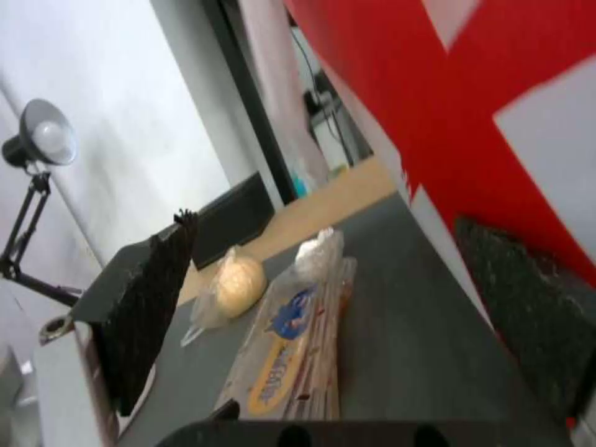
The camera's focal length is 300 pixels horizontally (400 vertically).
What's the range from the camera to the bread bag at [292, 347]?
229mm

What depth would a depth sensor at the camera report for the takeout bag at [496, 124]?
92mm

How far does pixel [252, 377] lie from the point of view of this shot?
223mm

